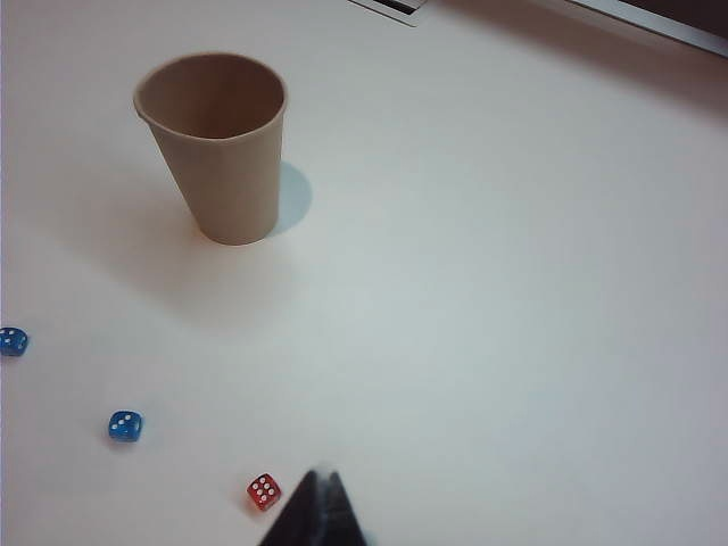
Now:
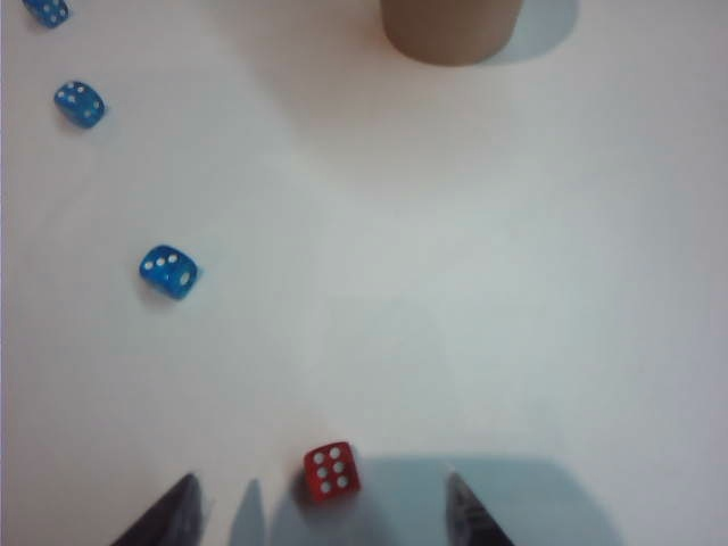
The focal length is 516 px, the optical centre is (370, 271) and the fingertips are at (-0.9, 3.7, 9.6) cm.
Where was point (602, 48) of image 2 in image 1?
[332, 207]
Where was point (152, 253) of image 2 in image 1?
[114, 418]
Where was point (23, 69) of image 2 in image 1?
out of view
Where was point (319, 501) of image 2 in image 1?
[261, 507]
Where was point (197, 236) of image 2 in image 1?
[132, 396]
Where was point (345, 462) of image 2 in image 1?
[269, 482]
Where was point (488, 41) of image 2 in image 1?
[266, 220]
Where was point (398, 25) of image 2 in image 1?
[210, 228]
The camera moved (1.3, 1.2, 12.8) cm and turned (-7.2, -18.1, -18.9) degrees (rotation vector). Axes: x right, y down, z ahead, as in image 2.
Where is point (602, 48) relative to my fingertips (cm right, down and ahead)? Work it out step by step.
Match in image 1: (332, 207)
Lens distortion: small
Without the rotation = (332, 207) rotated by (7.2, 18.1, 18.9) degrees = (532, 155)
Parallax in y = 155 - 48 = 107 px
Pixels from centre = 155 - 271 = -116 px
Depth = (focal length * move down - pixels from centre * move ahead) / parallax = (516 * 1.2 - (-116) * 12.8) / 107 = (619.2 - (-1484.8)) / 107 = 2104 / 107 = 19.7 cm
Right of the camera = (x - centre x) * depth / focal length = (602 - 370) * 19.7 / 516 = 8.9 cm
Down from the camera = (y - centre y) * depth / focal length = (48 - 271) * 19.7 / 516 = -8.5 cm
Offset = (right, down, depth) - fingertips = (8.9, -8.5, 19.7) - (-0.9, 3.7, 9.6) = (9.8, -12.2, 10.1) cm
Between the fingers? no
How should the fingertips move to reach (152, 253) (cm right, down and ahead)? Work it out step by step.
Match in image 1: (114, 418)
Lens distortion: small
Without the rotation = (114, 418) rotated by (7.2, 18.1, 18.9) degrees = (276, 285)
Parallax in x = 276 - 152 = 124 px
Pixels from centre = 276 - 370 = -94 px
Depth = (focal length * move right - pixels from centre * move ahead) / parallax = (516 * 1.3 - (-94) * 12.8) / 124 = (670.8 - (-1203.2)) / 124 = 1874 / 124 = 15.1 cm
Right of the camera = (x - centre x) * depth / focal length = (152 - 370) * 15.1 / 516 = -6.4 cm
Down from the camera = (y - centre y) * depth / focal length = (253 - 271) * 15.1 / 516 = -0.5 cm
Offset = (right, down, depth) - fingertips = (-6.4, -0.5, 15.1) - (-0.9, 3.7, 9.6) = (-5.5, -4.2, 5.5) cm
Between the fingers? no
